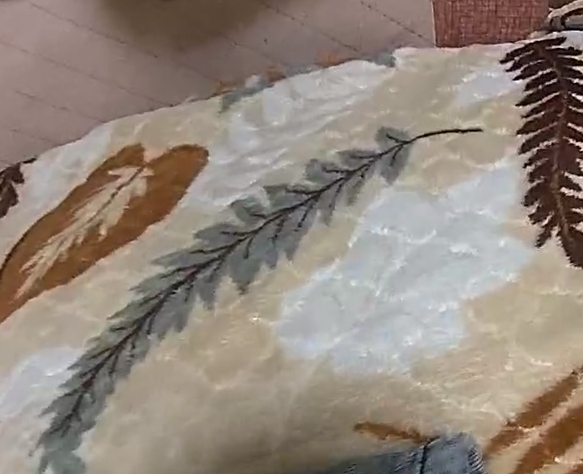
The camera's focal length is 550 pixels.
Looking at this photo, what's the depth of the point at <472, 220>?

23.8 cm.

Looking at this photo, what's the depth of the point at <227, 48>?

37.5 cm.

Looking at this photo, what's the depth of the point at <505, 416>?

17.0 cm.

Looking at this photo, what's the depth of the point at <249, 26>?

36.6 cm.

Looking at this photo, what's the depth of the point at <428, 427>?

17.4 cm.

